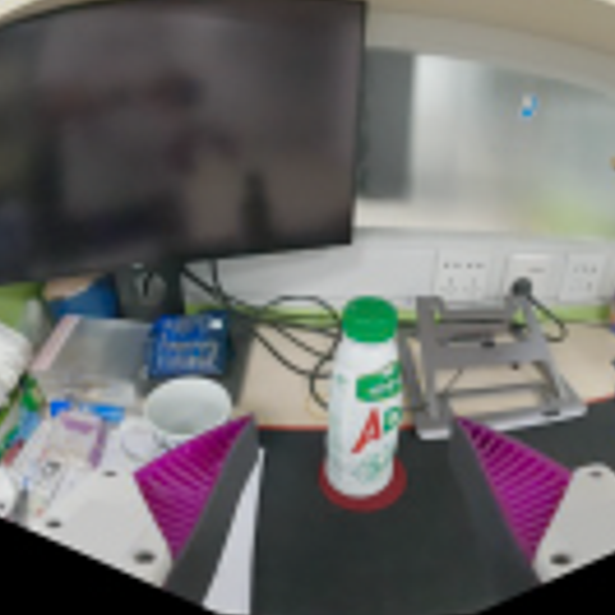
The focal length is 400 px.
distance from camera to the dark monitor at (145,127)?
391mm

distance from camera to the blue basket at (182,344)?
527mm

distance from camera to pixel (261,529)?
335mm

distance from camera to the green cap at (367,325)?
282mm

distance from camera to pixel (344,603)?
266mm

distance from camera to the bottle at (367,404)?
299mm

